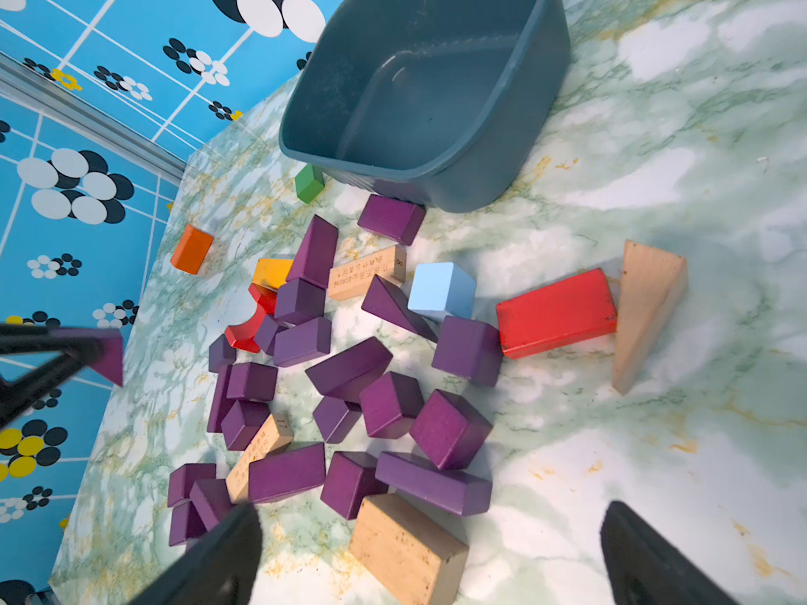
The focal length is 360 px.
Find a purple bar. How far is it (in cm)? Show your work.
Position in the image: (435, 484)
Endpoints: (377, 465), (489, 502)
Span in the image = √((489 - 377)² + (502 - 465)²) = 118 px
Actual span ≈ 6.5 cm
Depth = focal length · actual span / span in the image = 360 · 6.5 / 118 = 19.8 cm
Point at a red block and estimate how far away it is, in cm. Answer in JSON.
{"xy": [555, 313], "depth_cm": 19.3}
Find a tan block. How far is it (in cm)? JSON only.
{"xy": [407, 555], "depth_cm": 18.4}
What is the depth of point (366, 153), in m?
0.35
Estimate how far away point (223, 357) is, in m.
0.37
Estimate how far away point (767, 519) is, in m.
0.14
